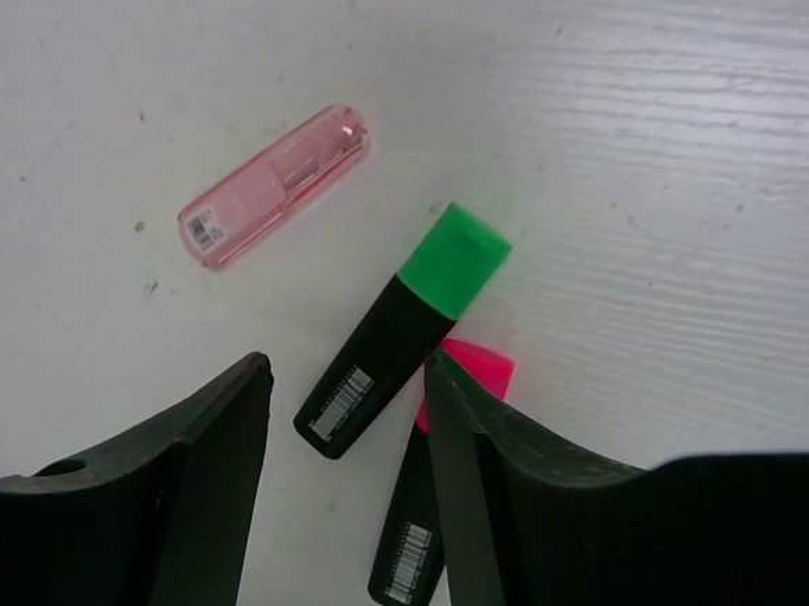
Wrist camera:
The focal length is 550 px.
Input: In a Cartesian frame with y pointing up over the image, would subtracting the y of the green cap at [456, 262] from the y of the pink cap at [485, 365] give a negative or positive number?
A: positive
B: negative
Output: B
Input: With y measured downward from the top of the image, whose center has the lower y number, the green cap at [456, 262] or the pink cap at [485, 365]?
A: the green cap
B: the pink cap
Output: A
